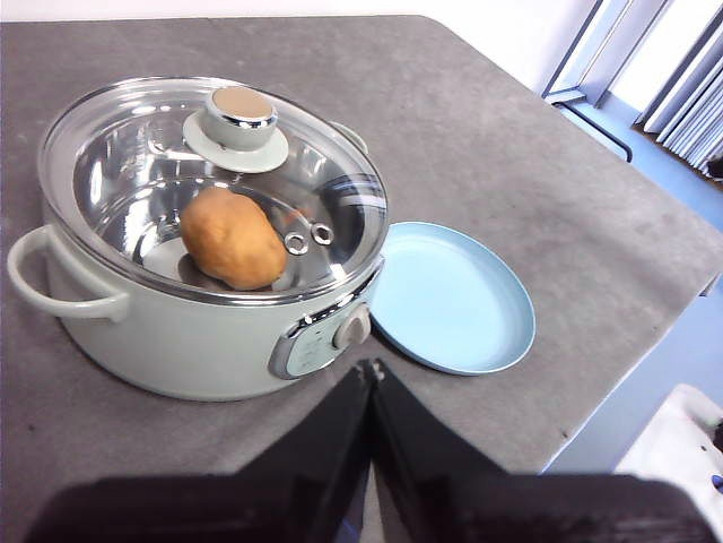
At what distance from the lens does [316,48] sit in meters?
0.887

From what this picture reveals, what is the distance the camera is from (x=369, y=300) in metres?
0.396

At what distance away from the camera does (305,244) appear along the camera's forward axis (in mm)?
436

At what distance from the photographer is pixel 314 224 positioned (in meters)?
0.462

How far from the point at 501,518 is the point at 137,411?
0.385 meters

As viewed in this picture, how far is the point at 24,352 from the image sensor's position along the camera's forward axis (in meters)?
0.385

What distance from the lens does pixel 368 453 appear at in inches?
4.74

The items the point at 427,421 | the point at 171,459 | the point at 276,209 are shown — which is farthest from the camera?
the point at 276,209

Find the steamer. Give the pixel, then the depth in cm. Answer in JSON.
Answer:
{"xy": [205, 328], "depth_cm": 31.1}

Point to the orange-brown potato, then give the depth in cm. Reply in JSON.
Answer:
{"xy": [234, 238], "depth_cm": 38.6}

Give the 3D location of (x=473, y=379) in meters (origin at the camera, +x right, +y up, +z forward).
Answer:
(0.101, -0.104, 0.496)

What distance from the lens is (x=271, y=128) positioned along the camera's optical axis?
34.1 centimetres

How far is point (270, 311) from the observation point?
31.4 centimetres

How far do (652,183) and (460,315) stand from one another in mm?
595

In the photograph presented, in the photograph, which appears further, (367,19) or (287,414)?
(367,19)

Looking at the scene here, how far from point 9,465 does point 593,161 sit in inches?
36.03

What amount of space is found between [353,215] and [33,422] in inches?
10.80

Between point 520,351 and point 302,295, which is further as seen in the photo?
point 520,351

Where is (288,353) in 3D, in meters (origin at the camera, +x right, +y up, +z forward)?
(-0.054, -0.055, 0.344)
